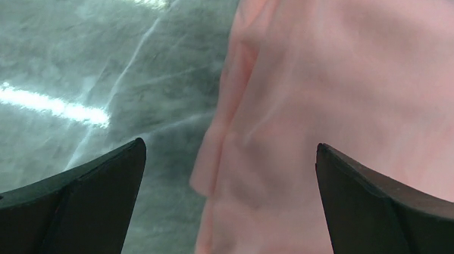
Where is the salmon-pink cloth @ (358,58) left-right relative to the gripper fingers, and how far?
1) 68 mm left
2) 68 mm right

2

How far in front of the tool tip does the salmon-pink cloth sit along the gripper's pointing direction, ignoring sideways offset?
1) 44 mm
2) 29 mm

1

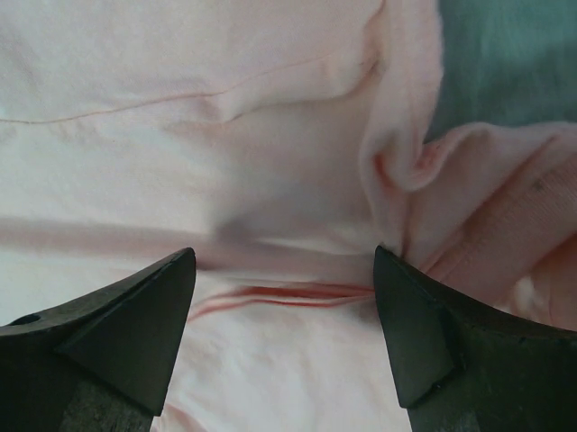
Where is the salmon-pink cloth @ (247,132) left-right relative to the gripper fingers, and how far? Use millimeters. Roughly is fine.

14 mm left

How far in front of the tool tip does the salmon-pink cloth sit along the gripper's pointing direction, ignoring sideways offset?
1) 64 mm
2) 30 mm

2

